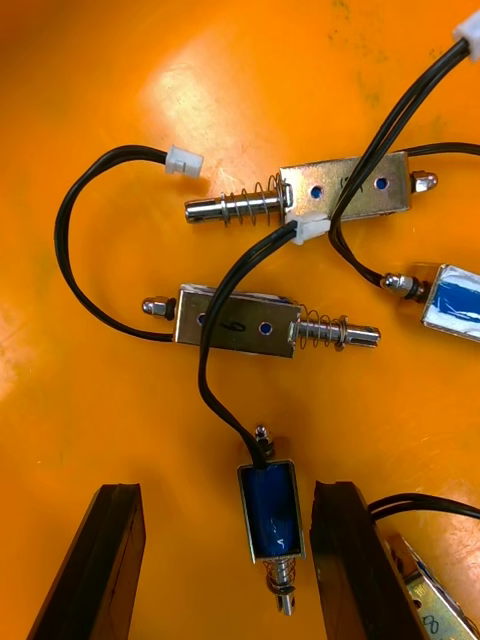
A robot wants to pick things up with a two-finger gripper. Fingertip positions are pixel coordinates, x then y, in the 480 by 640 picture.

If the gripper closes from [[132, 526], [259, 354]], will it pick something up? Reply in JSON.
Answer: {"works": false, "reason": "slips"}

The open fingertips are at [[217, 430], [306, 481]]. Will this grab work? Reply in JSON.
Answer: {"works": false, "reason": "too_narrow"}

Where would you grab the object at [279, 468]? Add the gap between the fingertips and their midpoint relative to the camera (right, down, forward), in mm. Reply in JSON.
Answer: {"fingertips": [[201, 498], [334, 462]], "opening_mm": 41, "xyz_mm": [11, 50, 115]}

